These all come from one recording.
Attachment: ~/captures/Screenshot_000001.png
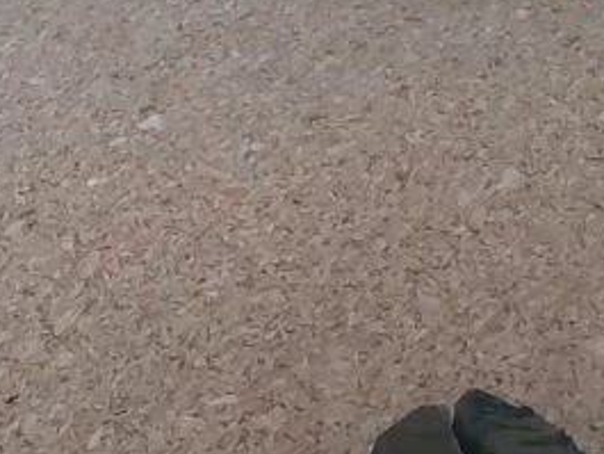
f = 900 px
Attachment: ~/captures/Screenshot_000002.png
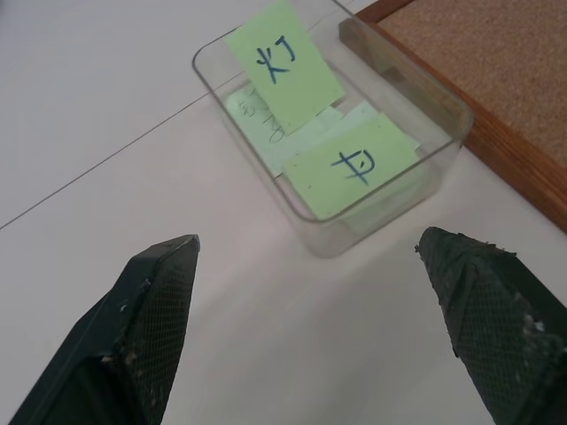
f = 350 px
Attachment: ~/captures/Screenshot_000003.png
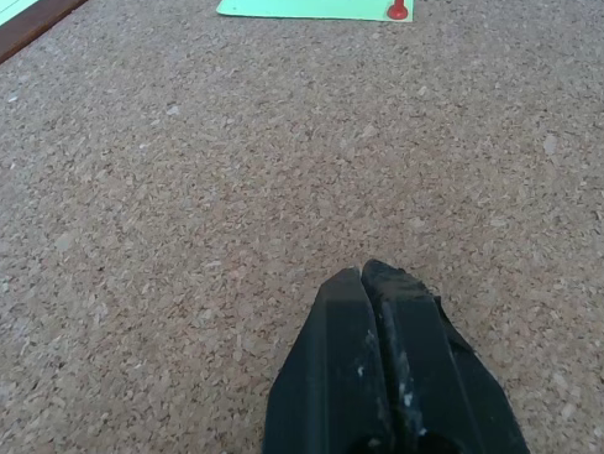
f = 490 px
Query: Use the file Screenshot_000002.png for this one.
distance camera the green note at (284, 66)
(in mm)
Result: 245 mm
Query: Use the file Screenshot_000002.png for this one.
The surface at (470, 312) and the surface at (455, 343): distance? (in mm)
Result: 12 mm
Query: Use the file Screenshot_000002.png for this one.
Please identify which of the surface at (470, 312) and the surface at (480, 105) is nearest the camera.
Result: the surface at (470, 312)
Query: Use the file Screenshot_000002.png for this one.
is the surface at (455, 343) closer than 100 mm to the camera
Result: yes
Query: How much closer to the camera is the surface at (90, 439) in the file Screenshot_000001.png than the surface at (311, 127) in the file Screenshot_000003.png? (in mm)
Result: 34 mm
